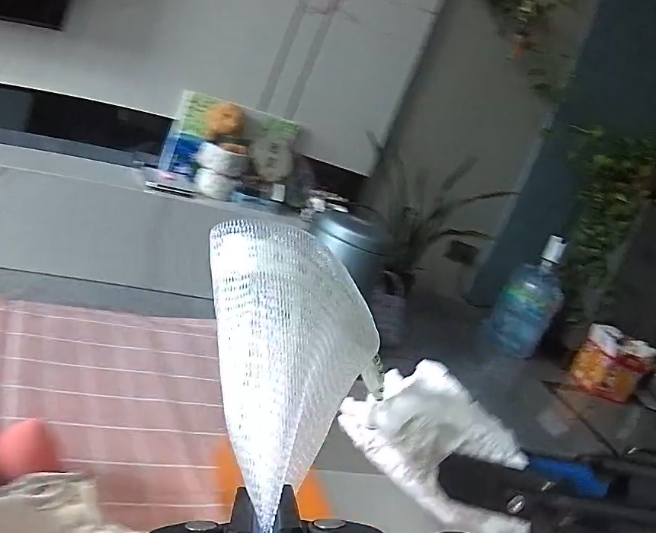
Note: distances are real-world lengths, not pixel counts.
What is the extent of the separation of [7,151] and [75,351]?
3.925 ft

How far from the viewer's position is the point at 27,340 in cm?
51.5

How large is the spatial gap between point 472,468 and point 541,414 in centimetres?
195.3

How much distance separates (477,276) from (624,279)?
0.73 m

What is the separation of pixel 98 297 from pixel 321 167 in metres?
0.89

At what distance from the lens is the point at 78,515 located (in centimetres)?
32.5

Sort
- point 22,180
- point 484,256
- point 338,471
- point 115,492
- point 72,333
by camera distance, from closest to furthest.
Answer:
point 115,492, point 338,471, point 72,333, point 22,180, point 484,256

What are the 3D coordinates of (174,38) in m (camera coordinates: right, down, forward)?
(-0.439, -0.706, 1.587)

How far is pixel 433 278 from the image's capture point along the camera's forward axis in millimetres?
2402

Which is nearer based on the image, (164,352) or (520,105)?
(164,352)

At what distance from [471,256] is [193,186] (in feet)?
4.16

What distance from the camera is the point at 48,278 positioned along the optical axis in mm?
1470

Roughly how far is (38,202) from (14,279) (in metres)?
0.22

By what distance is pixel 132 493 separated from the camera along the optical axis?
0.39m

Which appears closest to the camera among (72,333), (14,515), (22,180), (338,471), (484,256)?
(14,515)

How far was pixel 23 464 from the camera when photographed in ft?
1.07

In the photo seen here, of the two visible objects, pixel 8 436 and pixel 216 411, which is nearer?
pixel 8 436

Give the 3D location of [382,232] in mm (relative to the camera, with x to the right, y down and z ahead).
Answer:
(164, -103, 1703)

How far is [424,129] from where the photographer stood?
81.53 inches

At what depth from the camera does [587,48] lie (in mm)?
2178

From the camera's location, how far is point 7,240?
1385 millimetres

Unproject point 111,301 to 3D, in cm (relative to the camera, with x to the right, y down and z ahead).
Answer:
(-59.5, 8.5, 149.5)
